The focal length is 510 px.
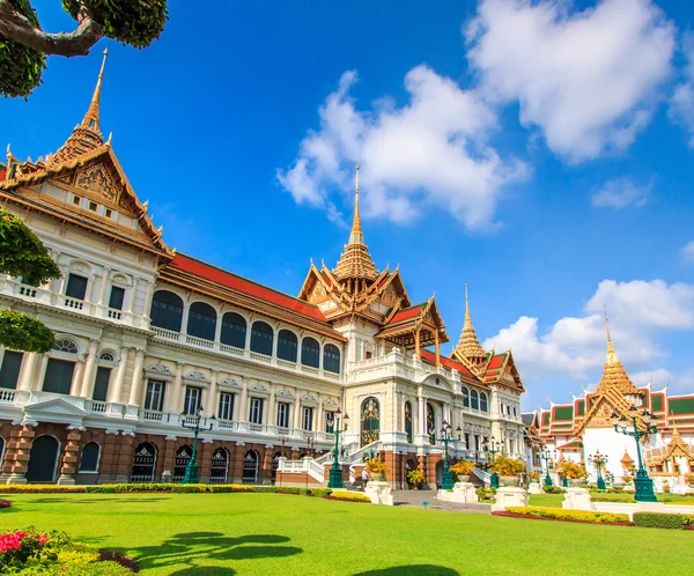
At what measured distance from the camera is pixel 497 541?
10562mm

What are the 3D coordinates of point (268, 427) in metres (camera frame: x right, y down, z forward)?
(-4.86, 8.67, 32.03)

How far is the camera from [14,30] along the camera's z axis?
573cm

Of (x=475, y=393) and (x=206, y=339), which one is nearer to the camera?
(x=206, y=339)

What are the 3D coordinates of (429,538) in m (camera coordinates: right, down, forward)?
(1.71, 5.17, 10.63)

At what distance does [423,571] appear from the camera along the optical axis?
23.4 ft

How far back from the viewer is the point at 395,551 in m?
8.81

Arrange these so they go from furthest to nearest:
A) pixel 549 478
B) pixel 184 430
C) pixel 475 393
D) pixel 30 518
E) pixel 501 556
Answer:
pixel 475 393 → pixel 549 478 → pixel 184 430 → pixel 30 518 → pixel 501 556

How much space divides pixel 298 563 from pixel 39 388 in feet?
63.4

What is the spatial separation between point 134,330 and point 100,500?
11.2 metres

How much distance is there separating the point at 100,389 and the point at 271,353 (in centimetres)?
1178

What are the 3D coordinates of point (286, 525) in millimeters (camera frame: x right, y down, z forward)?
(-1366, 5346, 11578)

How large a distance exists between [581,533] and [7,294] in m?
22.9

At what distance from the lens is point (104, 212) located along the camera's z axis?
26.4 meters

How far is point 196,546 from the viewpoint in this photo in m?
8.34

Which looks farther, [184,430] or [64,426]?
[184,430]

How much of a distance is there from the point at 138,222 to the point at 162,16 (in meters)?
22.7

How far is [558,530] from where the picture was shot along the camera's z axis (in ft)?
44.4

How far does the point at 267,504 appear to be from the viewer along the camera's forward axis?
55.5 ft

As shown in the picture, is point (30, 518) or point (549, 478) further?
point (549, 478)

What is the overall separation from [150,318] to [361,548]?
2220cm

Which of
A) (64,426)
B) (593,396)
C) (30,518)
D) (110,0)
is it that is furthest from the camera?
(593,396)

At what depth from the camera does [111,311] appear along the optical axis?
83.0ft
